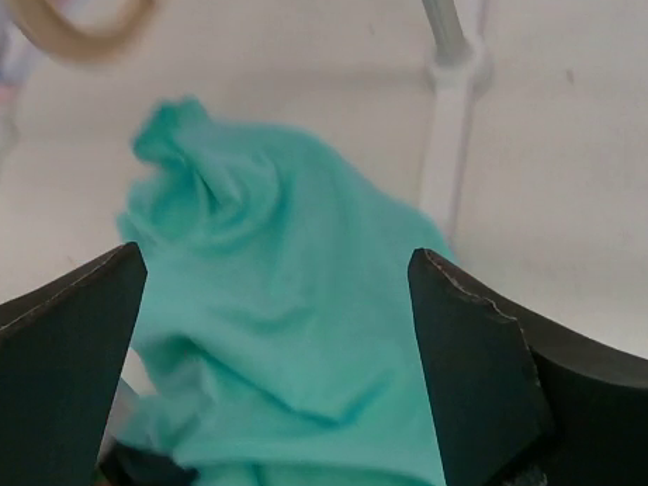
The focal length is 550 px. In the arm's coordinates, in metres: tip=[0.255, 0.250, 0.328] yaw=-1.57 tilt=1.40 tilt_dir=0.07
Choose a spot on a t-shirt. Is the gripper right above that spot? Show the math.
T-shirt: pixel (270, 278)
Spot straight below the gripper: (440, 414)
Offset right in the picture ≈ -0.121 m
Offset up in the picture ≈ 0.106 m
Picture right, in the arm's axes = (cos(yaw), sin(yaw)) = (cos(-1.57), sin(-1.57)) = (0.001, -1.000)
Picture up, in the arm's axes = (-sin(yaw), cos(yaw)) = (1.000, 0.001)
Move = offset right · picture right + offset up · picture up = -0.121 · (0.001, -1.000) + 0.106 · (1.000, 0.001) = (0.106, 0.121) m
Target = tip + move = (0.255, 0.250) + (0.106, 0.121) = (0.361, 0.371) m
Length of the move = √(0.106² + 0.121²) = 0.161 m
Lined up (within 0.02 m)? 0.161 ≥ 0.02, so no
